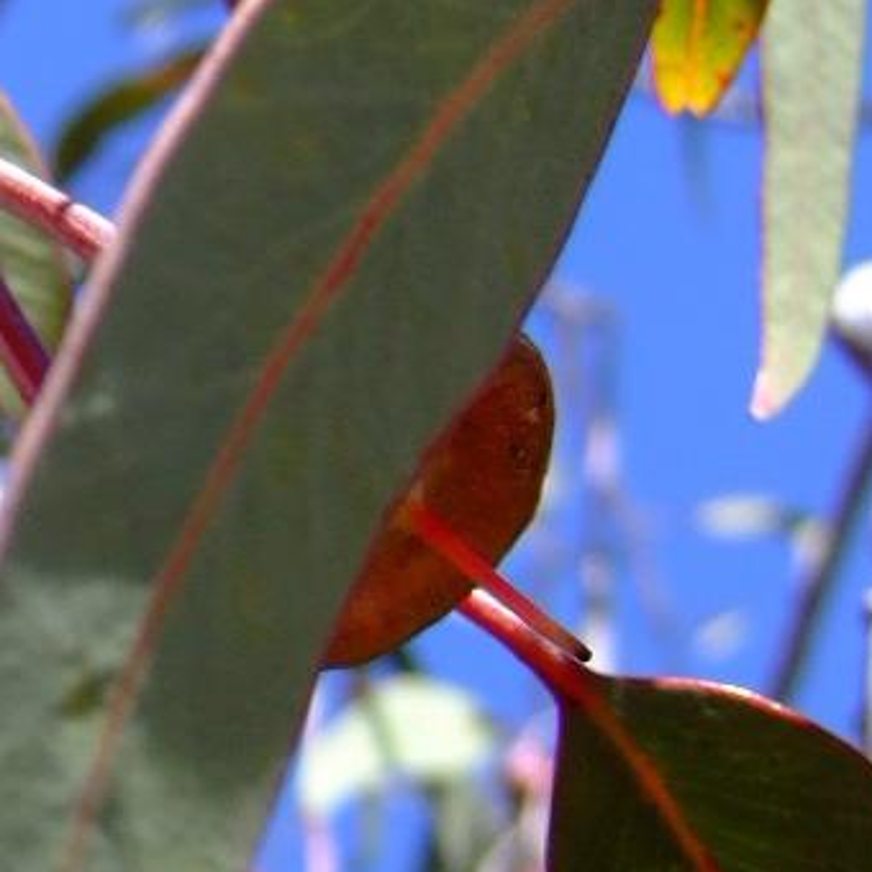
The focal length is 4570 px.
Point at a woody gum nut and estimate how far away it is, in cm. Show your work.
Pixel: (465, 498)
Edge pixels: (352, 662), (547, 362)
Size in pixels = √((547 - 352)² + (662 - 362)²) = 358 px
Physical size ≈ 1.3 cm
Depth = focal length · physical size / size in pixels = 4570 · 1.3 / 358 = 16.6 cm
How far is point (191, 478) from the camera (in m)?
0.14
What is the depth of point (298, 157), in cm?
14.0
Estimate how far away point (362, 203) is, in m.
0.14
